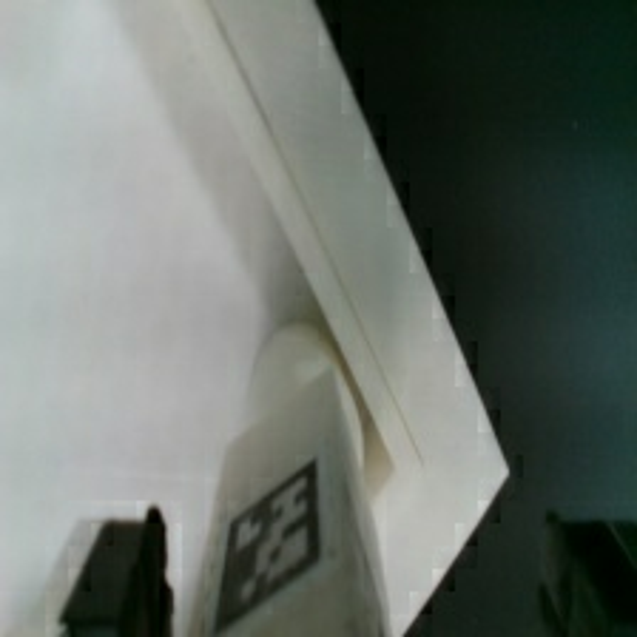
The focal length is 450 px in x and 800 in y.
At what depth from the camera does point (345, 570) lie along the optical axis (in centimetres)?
7.1

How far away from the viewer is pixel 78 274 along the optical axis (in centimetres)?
13.5

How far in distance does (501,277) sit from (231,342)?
3.73 inches

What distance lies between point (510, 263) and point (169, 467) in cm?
12.3

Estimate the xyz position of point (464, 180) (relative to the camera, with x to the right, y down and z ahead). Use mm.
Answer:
(48, -25, 153)

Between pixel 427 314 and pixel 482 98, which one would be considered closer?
pixel 427 314

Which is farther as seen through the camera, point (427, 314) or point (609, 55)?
point (609, 55)

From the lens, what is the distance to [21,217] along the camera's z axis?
0.13 meters

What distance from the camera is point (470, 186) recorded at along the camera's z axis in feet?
0.50

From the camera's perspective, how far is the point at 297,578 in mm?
74

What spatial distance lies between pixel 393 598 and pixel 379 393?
3.7 centimetres

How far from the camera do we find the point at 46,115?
12.8cm

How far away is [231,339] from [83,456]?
0.164ft

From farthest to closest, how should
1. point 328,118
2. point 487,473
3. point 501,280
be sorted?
1. point 501,280
2. point 487,473
3. point 328,118

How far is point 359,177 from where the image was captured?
0.12m

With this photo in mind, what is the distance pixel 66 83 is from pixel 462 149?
0.12 m

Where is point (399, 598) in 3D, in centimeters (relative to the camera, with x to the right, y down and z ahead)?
(2.3, 4.8, 13.6)

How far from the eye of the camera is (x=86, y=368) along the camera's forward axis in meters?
0.14

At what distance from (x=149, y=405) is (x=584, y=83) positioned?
15.8 cm

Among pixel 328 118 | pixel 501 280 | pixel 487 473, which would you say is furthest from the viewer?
pixel 501 280

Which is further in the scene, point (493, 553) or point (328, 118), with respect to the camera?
point (493, 553)

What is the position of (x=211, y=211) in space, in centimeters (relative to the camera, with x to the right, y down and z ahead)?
(-3.4, -1.8, 13.8)

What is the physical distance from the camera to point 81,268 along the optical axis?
0.14m
